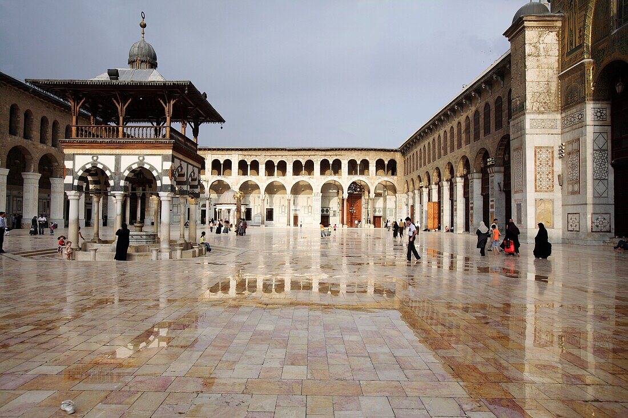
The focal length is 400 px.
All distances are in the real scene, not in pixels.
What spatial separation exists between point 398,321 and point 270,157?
4339 cm

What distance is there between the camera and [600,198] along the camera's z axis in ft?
55.7

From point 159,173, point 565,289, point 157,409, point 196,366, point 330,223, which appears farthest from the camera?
point 330,223

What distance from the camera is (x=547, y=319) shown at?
5395 mm

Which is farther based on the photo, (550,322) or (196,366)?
(550,322)

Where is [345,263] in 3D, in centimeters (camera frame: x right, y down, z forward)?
(94, 164, 1200)

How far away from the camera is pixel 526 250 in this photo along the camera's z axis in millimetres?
16125

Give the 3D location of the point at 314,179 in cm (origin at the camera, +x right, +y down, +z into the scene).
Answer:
(3, -354, 4750)

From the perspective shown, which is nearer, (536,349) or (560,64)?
(536,349)

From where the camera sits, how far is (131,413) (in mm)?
2797

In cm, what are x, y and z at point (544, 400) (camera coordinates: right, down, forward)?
(175, 146, 303)

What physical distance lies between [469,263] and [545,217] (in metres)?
9.58

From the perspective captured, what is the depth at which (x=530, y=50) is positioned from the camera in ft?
62.6

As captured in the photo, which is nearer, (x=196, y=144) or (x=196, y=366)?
(x=196, y=366)

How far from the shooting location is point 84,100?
13672 mm

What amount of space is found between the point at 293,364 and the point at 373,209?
47.0 meters

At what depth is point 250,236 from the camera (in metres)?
26.4

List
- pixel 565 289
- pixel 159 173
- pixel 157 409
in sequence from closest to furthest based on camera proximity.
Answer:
pixel 157 409 < pixel 565 289 < pixel 159 173

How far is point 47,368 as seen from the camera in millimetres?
3609

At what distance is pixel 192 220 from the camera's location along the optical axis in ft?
54.0

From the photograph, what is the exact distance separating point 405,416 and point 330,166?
150 feet

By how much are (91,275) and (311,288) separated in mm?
5289

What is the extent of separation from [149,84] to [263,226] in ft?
114
